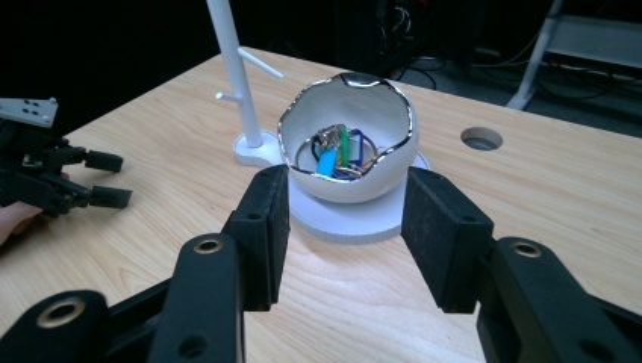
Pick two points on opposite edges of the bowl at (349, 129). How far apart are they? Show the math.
Real size: about 12.5 cm
Opposite edges: (347, 73), (347, 201)
Size in the image = 201 - 73 = 128 px
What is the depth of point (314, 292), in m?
0.288
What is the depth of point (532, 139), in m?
0.402
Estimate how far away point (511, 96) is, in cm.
157.5
